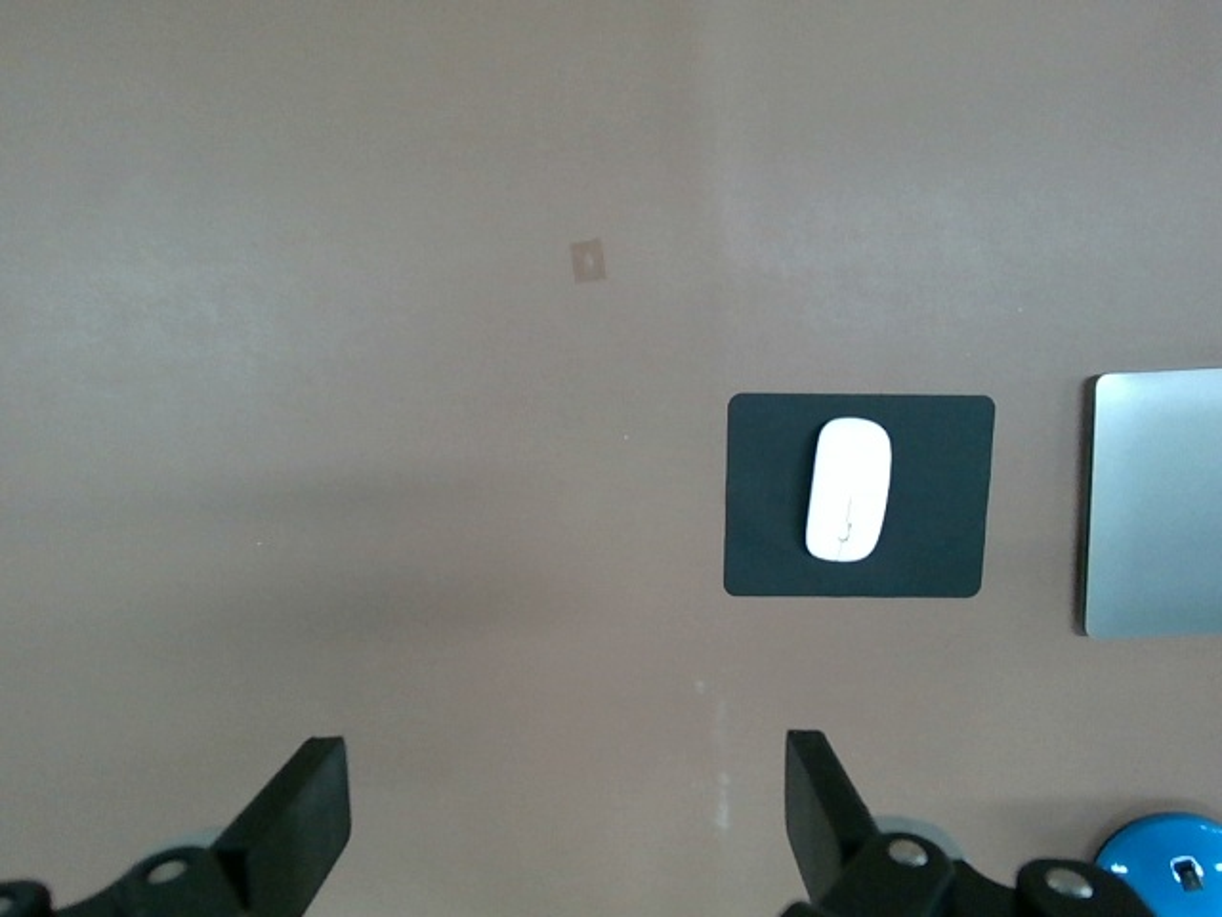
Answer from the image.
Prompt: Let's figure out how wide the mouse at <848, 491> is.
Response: 2.3in

